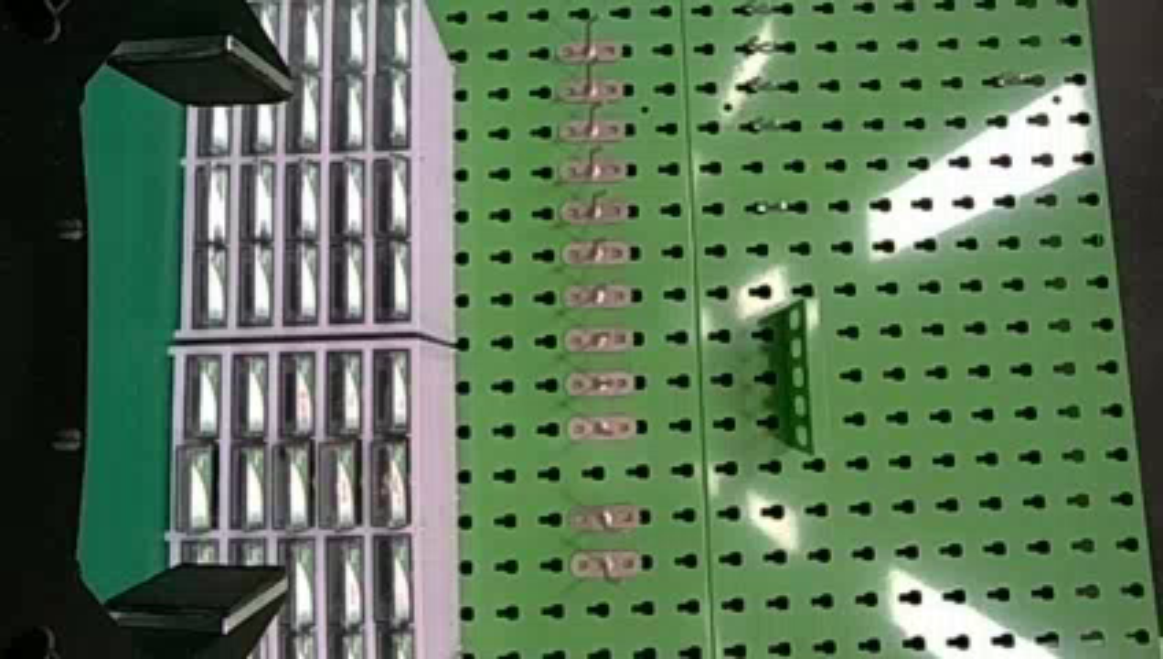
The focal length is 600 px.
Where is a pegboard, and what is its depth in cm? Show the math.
Position in the image: (862, 149)
Edge pixels: (462, 329), (1120, 329)
Size in the image = 1120 - 462 = 658 px
Physical size ≈ 75.6 cm
Depth = focal length × physical size / size in the image = 600 × 75.6 / 658 = 68.9 cm
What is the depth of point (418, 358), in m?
0.527
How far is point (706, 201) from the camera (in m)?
0.690
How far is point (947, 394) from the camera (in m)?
0.669
